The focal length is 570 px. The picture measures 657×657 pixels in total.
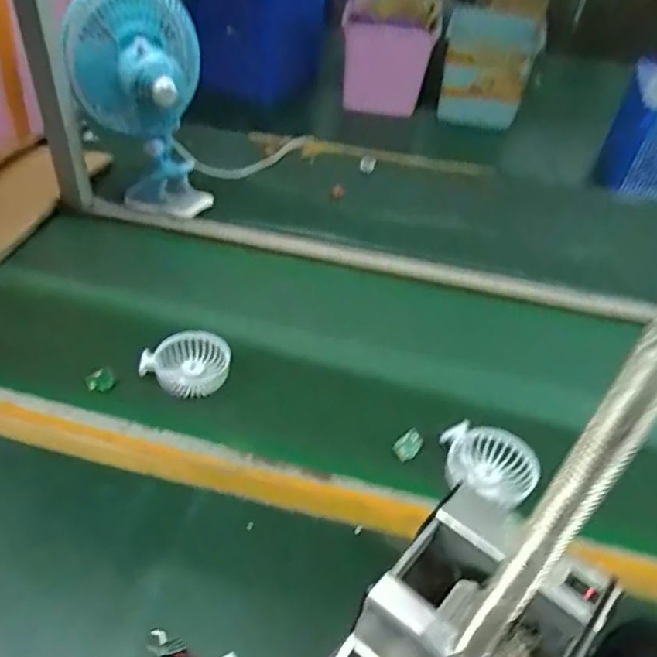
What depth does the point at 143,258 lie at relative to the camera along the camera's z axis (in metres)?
0.912

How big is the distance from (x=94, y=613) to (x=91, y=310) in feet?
1.482

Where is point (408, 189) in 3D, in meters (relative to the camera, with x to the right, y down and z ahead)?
(0.153, -0.267, 1.183)

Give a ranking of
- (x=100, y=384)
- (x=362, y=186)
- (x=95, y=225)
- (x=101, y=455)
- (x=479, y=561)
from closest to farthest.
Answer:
(x=479, y=561) < (x=101, y=455) < (x=100, y=384) < (x=95, y=225) < (x=362, y=186)

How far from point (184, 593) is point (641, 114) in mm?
2604

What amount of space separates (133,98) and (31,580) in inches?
26.61

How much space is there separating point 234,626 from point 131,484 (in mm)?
184

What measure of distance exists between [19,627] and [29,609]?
1.7cm

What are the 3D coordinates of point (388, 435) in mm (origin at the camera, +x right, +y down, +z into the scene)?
(68, 126, 654)

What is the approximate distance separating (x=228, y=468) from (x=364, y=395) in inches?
6.91

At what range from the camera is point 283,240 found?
0.906 meters

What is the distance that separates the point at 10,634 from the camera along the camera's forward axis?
461 mm

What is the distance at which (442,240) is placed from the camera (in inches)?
39.56

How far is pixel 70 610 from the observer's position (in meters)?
0.480

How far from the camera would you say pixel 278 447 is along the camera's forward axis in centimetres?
65.3

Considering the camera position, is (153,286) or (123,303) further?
(153,286)

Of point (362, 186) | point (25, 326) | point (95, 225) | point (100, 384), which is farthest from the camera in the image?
point (362, 186)

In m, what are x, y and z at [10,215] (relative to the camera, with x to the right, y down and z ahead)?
(-0.521, -0.181, 0.925)

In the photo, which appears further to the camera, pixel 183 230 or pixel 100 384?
pixel 183 230

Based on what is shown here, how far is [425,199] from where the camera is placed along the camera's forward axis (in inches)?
47.02

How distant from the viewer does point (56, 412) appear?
1.998 ft

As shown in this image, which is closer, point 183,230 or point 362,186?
point 183,230

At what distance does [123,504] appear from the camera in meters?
0.549
